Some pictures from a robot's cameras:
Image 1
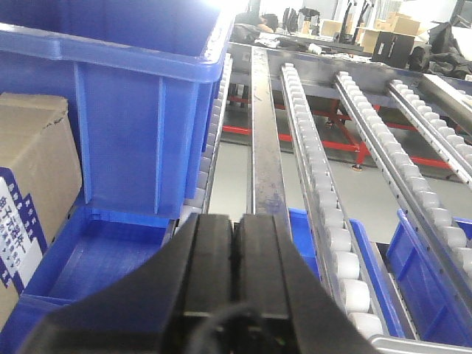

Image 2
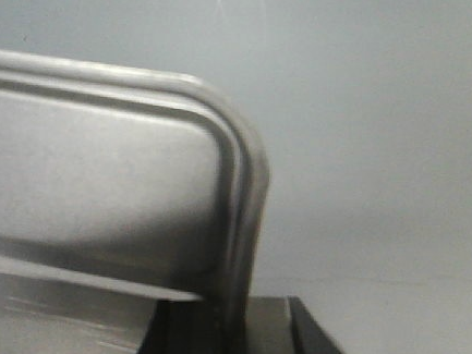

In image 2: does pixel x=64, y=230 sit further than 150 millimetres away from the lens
no

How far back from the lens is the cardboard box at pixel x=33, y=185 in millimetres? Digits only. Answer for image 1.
276

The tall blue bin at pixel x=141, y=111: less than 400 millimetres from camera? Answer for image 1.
yes

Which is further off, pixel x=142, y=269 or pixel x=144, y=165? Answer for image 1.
pixel x=144, y=165

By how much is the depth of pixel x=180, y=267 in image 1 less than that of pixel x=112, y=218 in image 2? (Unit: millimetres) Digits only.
33

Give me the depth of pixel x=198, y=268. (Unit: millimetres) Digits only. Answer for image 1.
88

